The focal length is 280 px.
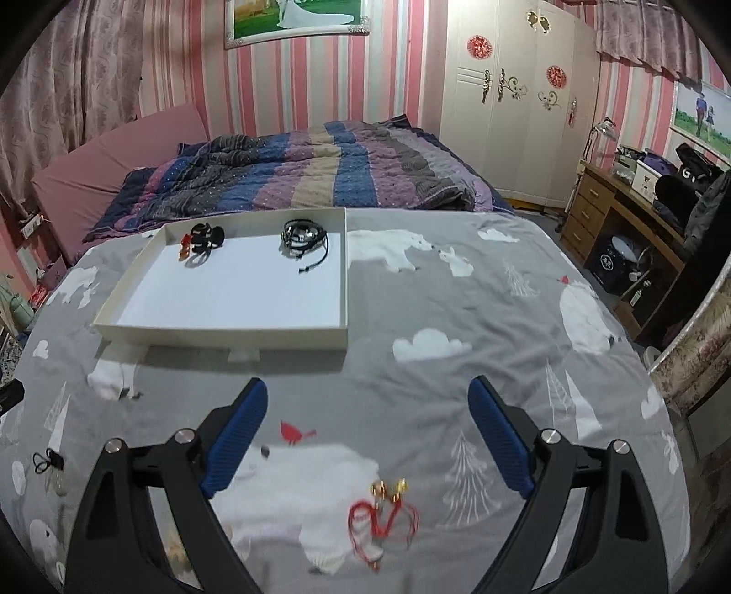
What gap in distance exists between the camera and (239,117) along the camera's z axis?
2164mm

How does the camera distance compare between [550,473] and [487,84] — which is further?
[487,84]

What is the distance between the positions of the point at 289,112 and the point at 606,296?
3.14 m

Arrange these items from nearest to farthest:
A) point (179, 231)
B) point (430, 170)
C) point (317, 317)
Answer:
point (317, 317) < point (179, 231) < point (430, 170)

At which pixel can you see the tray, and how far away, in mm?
(219, 336), 247 mm

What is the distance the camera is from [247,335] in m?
0.25

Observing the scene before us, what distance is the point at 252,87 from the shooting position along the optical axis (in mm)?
1958

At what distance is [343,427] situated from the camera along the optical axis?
21.6cm

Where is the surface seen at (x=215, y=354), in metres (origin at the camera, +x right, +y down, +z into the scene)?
(-0.157, 0.056, 0.260)

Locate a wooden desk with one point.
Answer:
[617, 215]

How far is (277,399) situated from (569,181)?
3.10 meters

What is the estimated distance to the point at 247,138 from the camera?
1.45 meters

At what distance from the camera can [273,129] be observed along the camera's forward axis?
7.577 ft

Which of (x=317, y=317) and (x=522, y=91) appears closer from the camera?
(x=317, y=317)

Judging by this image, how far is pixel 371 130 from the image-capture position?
1969 mm

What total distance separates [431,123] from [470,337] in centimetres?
241.7

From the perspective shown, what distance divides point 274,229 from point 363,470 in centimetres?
36.3

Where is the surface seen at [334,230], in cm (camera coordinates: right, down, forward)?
(-4.8, -10.8, 42.4)

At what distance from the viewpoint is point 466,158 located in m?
2.05

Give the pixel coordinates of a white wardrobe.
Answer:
(516, 101)
